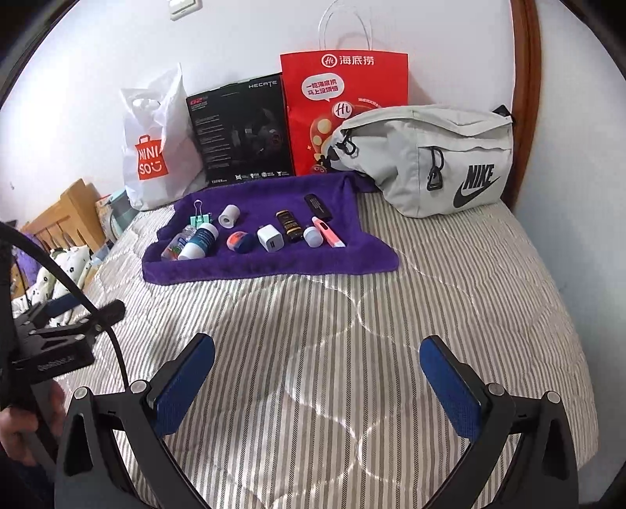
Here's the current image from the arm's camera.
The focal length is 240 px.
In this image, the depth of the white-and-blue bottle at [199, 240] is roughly 32.7 centimetres.
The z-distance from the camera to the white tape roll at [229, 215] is 37.7 centimetres.
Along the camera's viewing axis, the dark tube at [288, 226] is 36.2 centimetres out.
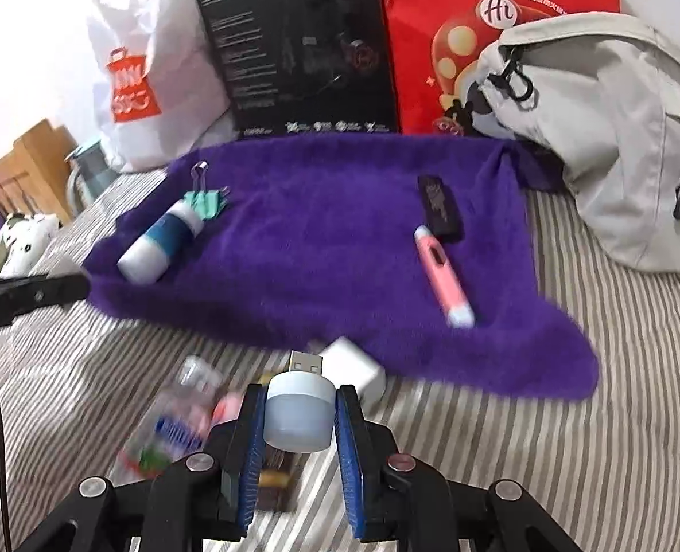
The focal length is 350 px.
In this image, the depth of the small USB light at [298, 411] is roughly 10.3 centimetres.
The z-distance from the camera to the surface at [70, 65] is 50.7 centimetres.
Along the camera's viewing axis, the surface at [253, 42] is 32.8 centimetres out.
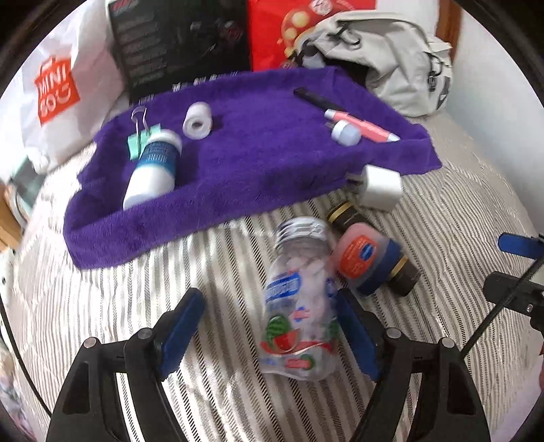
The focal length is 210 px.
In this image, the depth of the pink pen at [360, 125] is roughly 18.2 centimetres.
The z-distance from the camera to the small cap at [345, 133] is 16.6 centimetres.
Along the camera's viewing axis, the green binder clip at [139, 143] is 17.7 centimetres out.
